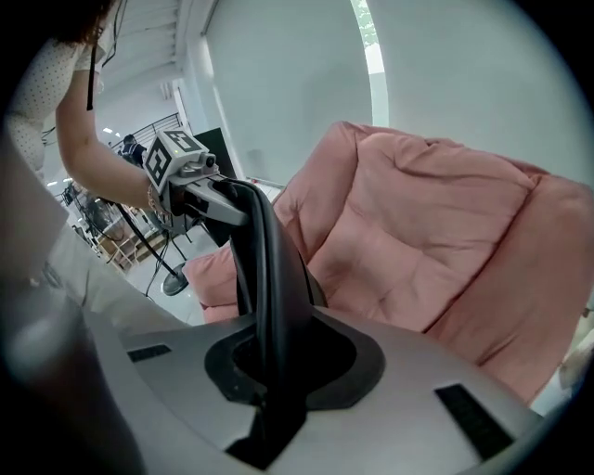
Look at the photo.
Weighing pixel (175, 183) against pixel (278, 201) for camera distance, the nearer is pixel (175, 183).
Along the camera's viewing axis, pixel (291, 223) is 40.8 centimeters out.
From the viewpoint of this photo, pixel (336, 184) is 36.2 centimeters away.
